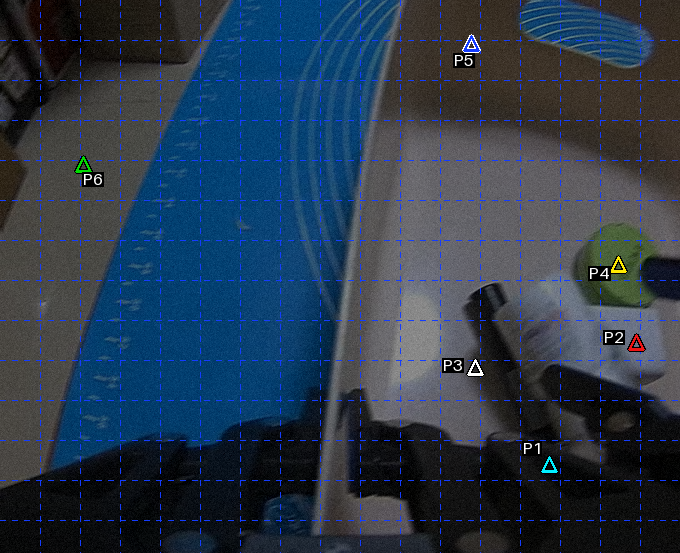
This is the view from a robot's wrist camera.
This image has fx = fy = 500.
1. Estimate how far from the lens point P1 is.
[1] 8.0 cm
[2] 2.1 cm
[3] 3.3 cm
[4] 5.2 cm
1
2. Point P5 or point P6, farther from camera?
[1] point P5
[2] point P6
2
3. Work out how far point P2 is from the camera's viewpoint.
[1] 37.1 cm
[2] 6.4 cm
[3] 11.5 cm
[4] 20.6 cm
4
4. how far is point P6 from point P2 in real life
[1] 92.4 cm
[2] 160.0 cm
1
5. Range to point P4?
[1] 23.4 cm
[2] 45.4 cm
1
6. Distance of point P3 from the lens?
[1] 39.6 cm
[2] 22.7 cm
2
